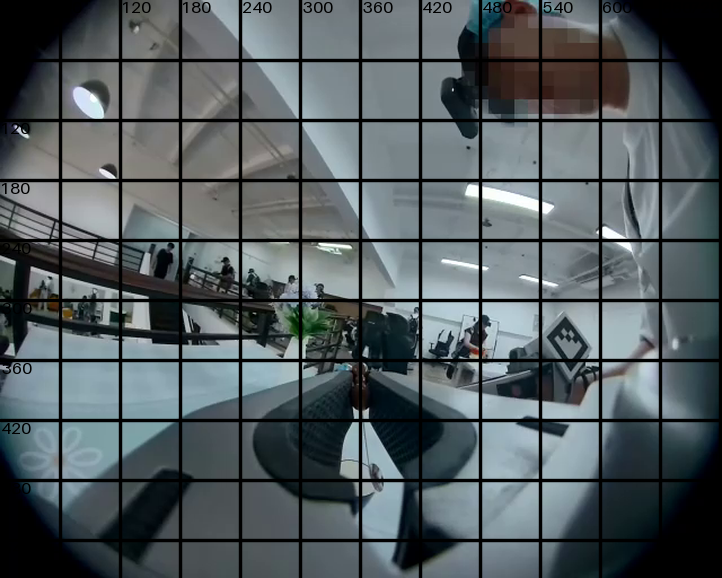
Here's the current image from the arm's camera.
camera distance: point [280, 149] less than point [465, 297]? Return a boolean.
True
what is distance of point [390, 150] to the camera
~2.29 meters.
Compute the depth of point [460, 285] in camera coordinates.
~5.10 meters.
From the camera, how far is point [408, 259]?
~5.66 meters.
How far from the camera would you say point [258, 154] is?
~2.66 meters.
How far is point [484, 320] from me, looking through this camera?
~2.38 meters.
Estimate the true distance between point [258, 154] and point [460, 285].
~6.46 meters.
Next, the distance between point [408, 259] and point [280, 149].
~4.73 meters.
